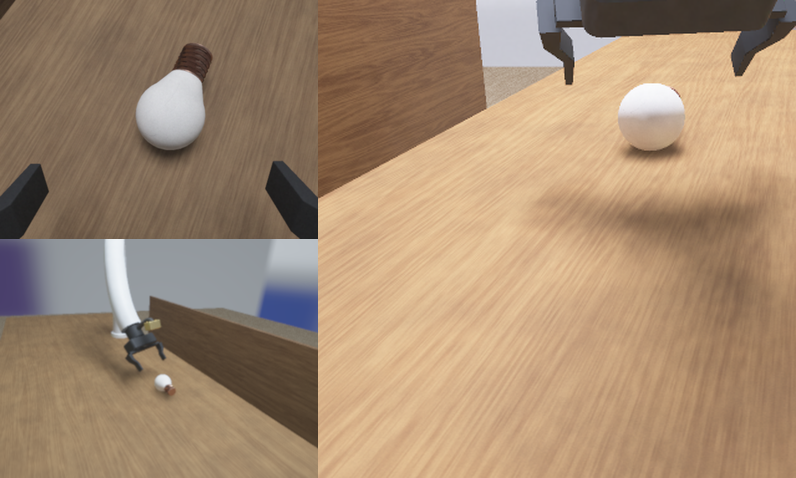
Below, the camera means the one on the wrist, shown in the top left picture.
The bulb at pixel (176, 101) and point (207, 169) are sixty-seven millimetres apart.
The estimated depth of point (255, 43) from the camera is two hundred six millimetres.
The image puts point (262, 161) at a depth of one hundred seventy-three millimetres.
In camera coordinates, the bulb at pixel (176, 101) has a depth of one hundred thirty-six millimetres.
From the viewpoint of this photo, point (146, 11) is two hundred nineteen millimetres away.
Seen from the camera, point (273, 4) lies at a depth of two hundred nineteen millimetres.
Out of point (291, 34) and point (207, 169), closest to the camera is point (207, 169).
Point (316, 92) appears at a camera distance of one hundred ninety millimetres.
